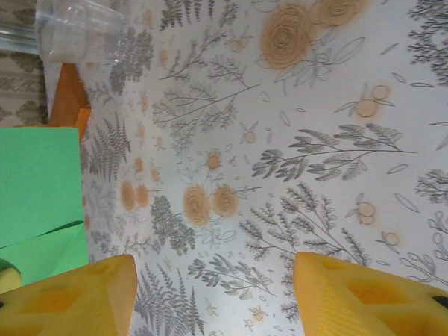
Question: Does the TCP fall short of the green paper at (26, 192) after 20 centimeters along its heading?
Answer: No

Question: Looking down from my wrist, is the green paper at (26, 192) off to my left?
Answer: Yes

